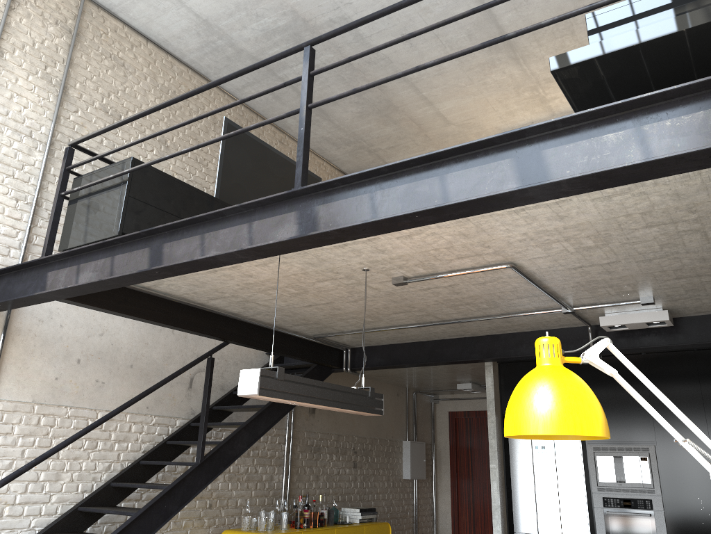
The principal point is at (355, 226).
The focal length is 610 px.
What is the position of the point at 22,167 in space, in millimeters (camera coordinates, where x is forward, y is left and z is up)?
(4836, 2620, 464)

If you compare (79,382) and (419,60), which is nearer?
(79,382)

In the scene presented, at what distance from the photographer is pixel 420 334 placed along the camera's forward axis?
5534 mm

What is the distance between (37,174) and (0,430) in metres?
1.95

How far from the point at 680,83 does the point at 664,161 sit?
640 millimetres

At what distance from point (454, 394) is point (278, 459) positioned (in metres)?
3.99

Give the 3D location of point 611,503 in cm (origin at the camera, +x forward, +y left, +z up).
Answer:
(555, -231, -250)

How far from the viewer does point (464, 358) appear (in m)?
5.55

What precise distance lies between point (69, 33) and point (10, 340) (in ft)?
8.85

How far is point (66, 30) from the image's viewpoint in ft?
17.7

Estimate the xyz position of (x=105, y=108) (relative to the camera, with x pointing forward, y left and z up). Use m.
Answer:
(5.59, 2.28, 1.08)

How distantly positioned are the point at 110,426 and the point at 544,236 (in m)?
3.88

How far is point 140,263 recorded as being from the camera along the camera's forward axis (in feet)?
10.9

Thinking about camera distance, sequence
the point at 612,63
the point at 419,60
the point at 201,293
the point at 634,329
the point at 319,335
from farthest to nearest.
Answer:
the point at 419,60
the point at 319,335
the point at 634,329
the point at 201,293
the point at 612,63

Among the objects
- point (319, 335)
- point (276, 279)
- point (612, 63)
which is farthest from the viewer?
point (319, 335)

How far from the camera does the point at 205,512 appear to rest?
5.72 m

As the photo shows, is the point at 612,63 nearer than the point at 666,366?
Yes

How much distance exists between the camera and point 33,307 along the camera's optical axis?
4702mm

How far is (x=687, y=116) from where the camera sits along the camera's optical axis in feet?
6.45

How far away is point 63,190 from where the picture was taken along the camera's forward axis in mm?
4016

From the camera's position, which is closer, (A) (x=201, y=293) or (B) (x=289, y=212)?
(B) (x=289, y=212)

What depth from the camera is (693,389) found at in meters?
5.49

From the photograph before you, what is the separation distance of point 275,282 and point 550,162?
2366 millimetres
